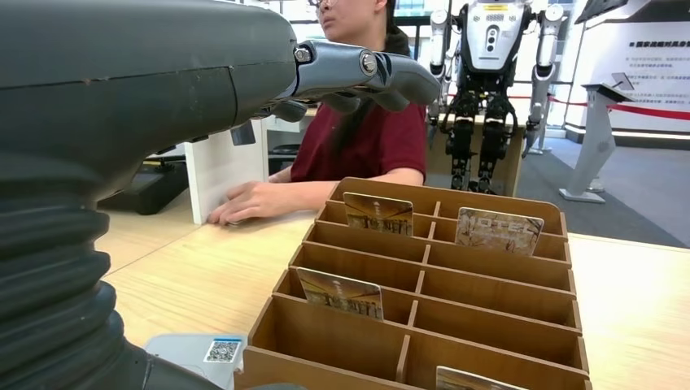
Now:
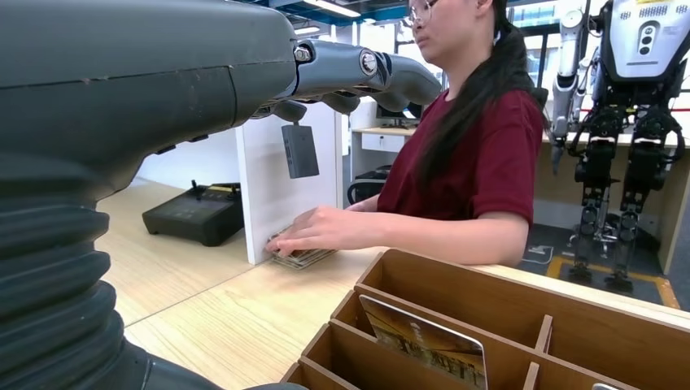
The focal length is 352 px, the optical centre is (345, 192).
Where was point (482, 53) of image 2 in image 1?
[378, 43]
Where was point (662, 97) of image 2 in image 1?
[503, 86]
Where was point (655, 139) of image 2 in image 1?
[499, 119]
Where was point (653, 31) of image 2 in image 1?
[495, 33]
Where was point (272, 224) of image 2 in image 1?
[213, 189]
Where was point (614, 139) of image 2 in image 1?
[472, 119]
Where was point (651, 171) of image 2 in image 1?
[497, 144]
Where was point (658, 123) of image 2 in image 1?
[500, 106]
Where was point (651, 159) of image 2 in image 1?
[497, 135]
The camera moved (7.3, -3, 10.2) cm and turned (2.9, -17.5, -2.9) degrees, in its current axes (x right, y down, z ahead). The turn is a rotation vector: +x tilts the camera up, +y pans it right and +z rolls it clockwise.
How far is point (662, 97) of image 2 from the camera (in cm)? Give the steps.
In image 1: (503, 86)
Lens distortion: small
Without the rotation = (503, 86) rotated by (-2.9, 17.5, 2.9) degrees = (661, 97)
Parallax in x = 661 - 662 = -1 px, too small to triangulate
Depth by eye ≈ 151.6 cm
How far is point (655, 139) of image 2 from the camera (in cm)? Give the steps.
In image 1: (499, 119)
Lens distortion: small
Without the rotation = (499, 119) rotated by (-2.9, 17.5, 2.9) degrees = (654, 136)
Parallax in y = 136 - 139 = -3 px, too small to triangulate
Depth by eye ≈ 156.3 cm
